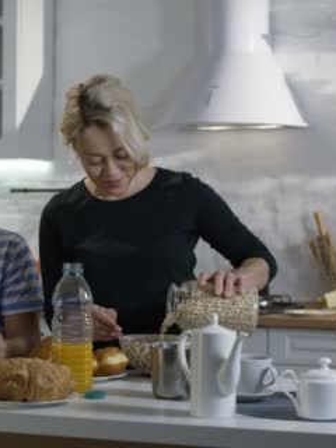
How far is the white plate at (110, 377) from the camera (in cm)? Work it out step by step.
Opposite edges: (93, 380), (128, 374)
Actual size ≈ 7.4 cm
Apparent size = √((128 − 93)² + (380 − 374)²) = 36 px
Focal length ≈ 1400 px
Distance = focal length × actual size / apparent size = 1400 × 7.4 / 36 = 287.8 cm
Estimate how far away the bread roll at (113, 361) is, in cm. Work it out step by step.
Opposite edges: (94, 361), (128, 361)
Actual size ≈ 7.2 cm
Apparent size = 128 − 94 = 34 px
Distance = focal length × actual size / apparent size = 1400 × 7.2 / 34 = 296.5 cm
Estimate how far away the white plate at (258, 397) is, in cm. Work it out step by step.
Opposite edges: (237, 395), (274, 394)
Actual size ≈ 7.1 cm
Apparent size = √((274 − 237)² + (395 − 394)²) = 37 px
Distance = focal length × actual size / apparent size = 1400 × 7.1 / 37 = 268.6 cm
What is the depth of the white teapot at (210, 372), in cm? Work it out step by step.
Opposite edges: (214, 314), (204, 417)
Actual size ≈ 18.3 cm
Apparent size = √((214 − 204)² + (417 − 314)²) = 103 px
Distance = focal length × actual size / apparent size = 1400 × 18.3 / 103 = 248.7 cm
